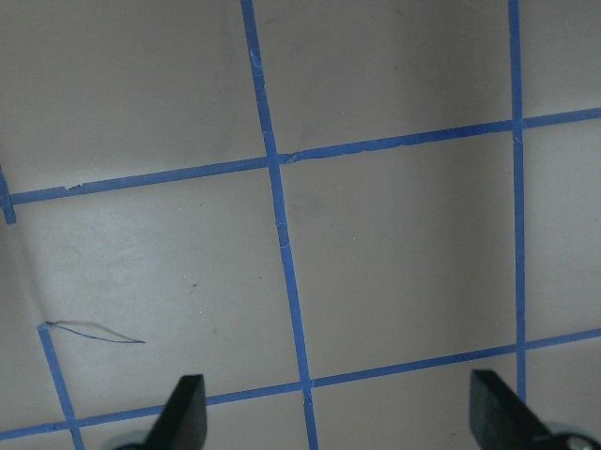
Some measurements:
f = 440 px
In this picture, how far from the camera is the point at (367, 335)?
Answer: 45.8 centimetres
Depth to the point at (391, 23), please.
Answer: 38.8 centimetres
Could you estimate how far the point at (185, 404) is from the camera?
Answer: 12.5 centimetres
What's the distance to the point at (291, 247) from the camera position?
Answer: 42.8 centimetres
